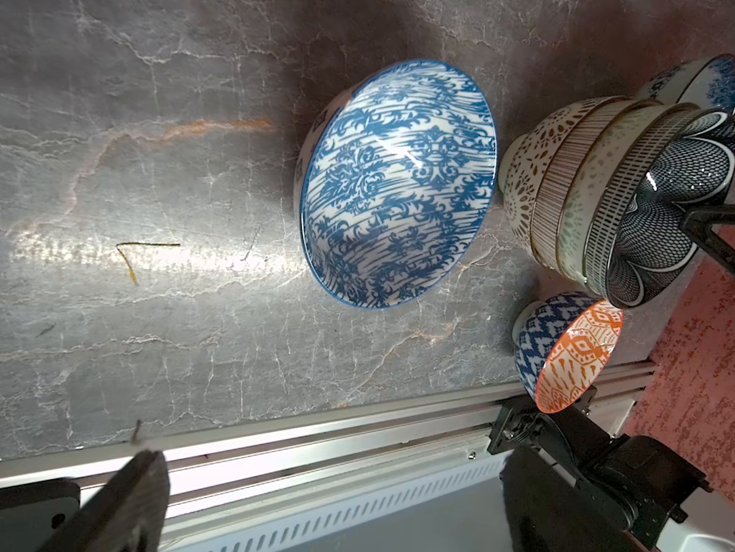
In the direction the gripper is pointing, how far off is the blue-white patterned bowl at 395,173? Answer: approx. 173 millimetres
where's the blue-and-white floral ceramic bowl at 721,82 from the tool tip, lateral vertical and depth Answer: right: 315 millimetres; up: 48 millimetres; forward: 282 millimetres
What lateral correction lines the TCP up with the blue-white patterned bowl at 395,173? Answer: right: 38 millimetres
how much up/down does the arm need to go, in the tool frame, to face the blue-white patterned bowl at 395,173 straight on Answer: up: 11 millimetres
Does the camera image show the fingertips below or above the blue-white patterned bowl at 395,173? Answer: below
